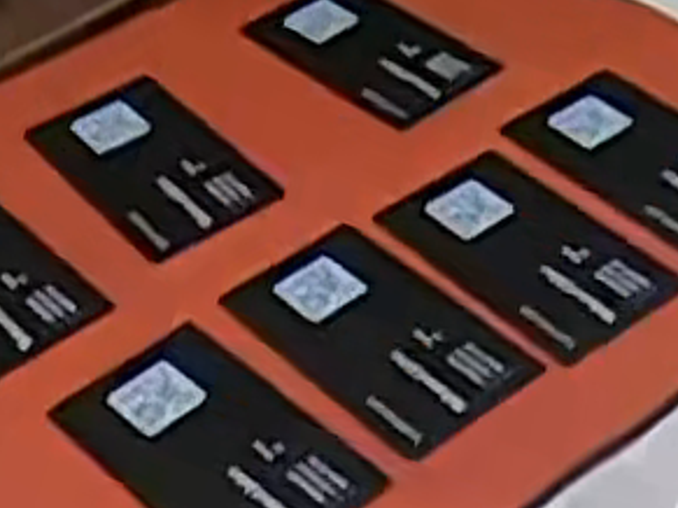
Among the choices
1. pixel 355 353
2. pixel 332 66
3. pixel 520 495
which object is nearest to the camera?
pixel 520 495

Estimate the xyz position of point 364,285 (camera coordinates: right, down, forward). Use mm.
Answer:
(8, 9, 451)

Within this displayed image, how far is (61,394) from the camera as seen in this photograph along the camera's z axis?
1.409ft

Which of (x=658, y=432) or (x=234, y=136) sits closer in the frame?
(x=658, y=432)

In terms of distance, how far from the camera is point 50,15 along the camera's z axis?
54.1cm

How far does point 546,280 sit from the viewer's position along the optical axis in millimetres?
450

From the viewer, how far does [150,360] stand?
43.5cm

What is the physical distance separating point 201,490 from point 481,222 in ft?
0.43

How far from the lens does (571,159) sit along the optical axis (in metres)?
0.49

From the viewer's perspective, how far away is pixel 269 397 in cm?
42.4

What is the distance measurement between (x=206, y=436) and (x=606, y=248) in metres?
0.13

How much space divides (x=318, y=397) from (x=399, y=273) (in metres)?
0.06

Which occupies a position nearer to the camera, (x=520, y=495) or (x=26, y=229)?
(x=520, y=495)

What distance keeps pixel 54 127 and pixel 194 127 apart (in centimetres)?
4.7

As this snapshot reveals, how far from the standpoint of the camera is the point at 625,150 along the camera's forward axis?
0.49m

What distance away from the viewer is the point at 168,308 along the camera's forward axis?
453 mm

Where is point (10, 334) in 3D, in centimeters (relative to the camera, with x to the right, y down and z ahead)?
(-9.6, 2.4, 45.3)

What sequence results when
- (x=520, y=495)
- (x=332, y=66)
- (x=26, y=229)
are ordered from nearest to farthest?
(x=520, y=495) → (x=26, y=229) → (x=332, y=66)

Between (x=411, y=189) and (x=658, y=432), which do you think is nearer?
(x=658, y=432)

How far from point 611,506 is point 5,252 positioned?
20.6cm

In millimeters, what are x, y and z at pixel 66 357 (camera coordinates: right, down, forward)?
(-78, 30, 442)

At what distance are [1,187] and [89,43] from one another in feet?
0.23

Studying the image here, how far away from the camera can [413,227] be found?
0.47m
